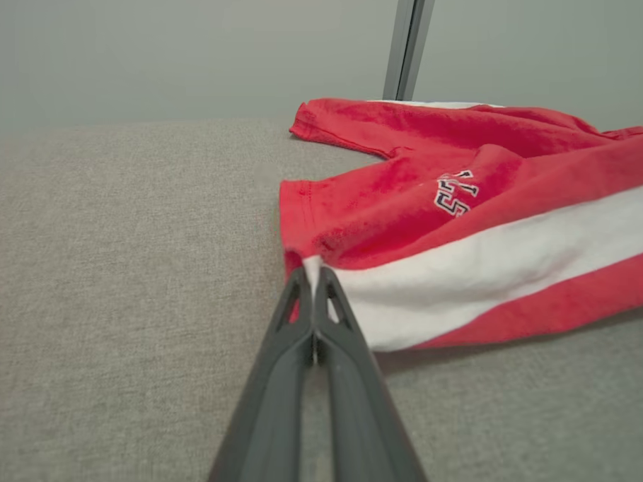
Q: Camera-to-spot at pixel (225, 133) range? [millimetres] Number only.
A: 315
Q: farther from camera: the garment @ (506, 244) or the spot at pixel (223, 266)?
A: spot at pixel (223, 266)
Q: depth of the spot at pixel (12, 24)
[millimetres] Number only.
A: 469
